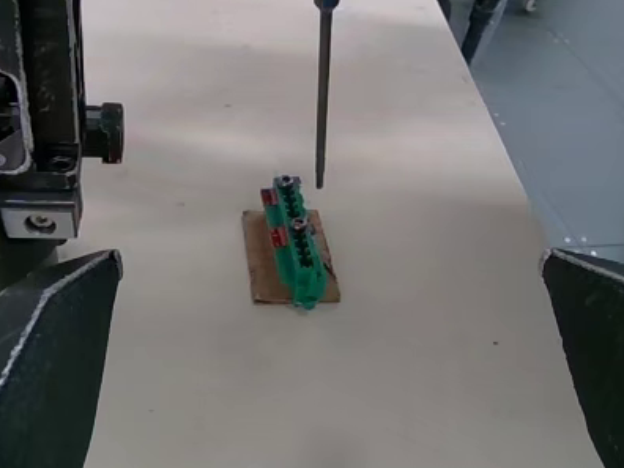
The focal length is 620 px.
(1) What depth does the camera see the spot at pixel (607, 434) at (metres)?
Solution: The spot at pixel (607, 434) lies at roughly 0.085 m from the camera.
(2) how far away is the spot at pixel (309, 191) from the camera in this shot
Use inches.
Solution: Measured from the camera, the spot at pixel (309, 191) is 9.2 in away.
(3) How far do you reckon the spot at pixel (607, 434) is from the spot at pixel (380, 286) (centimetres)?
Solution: The vector from the spot at pixel (607, 434) to the spot at pixel (380, 286) has a length of 12.2 cm.
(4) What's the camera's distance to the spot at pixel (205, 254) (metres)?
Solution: In this image, the depth of the spot at pixel (205, 254) is roughly 0.204 m.
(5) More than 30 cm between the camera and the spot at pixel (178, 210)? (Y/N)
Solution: N
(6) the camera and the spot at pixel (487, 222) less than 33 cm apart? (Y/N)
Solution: Y
